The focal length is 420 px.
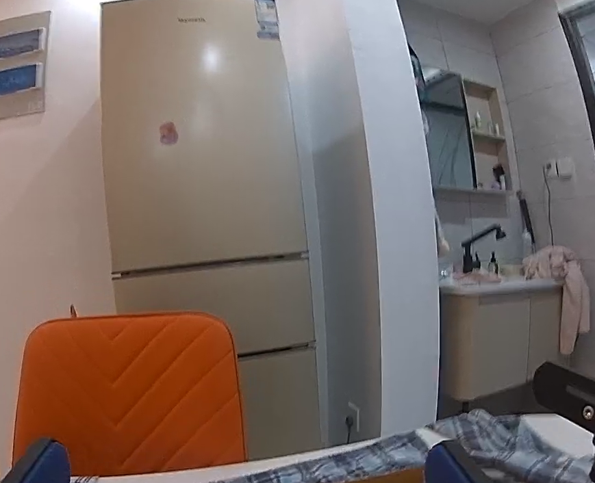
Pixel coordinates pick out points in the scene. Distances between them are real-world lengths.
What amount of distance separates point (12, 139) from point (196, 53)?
86.5 cm

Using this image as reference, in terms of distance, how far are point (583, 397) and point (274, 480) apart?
36.2 centimetres

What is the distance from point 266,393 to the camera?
1.093 m

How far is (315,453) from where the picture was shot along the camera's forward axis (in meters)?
0.471

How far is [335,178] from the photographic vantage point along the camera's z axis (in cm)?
156.6

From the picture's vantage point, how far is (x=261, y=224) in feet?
3.676

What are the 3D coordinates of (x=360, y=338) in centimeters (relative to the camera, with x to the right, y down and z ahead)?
(22.6, 33.8, 144.8)

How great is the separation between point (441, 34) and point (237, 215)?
1.748 metres

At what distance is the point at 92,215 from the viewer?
144.2 centimetres

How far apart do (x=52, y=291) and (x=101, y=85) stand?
812mm

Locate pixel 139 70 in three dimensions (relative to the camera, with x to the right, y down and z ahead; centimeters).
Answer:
(-41.4, -49.0, 104.2)

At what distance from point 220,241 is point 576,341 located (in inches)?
70.95

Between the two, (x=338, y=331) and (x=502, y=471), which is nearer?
(x=502, y=471)

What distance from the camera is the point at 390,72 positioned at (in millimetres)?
1384

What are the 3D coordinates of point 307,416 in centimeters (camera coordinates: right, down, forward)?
(3.7, 49.4, 112.7)

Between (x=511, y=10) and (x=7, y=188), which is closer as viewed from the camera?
(x=7, y=188)

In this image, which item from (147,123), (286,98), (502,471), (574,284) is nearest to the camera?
(502,471)

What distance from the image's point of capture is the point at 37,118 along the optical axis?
54.76 inches

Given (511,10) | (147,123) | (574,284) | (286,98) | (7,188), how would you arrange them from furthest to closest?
(511,10)
(574,284)
(7,188)
(286,98)
(147,123)

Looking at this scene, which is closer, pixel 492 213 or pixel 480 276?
pixel 480 276

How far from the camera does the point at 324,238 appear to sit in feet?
5.569

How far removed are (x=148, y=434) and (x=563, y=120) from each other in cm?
224.5

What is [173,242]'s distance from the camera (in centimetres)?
104.3
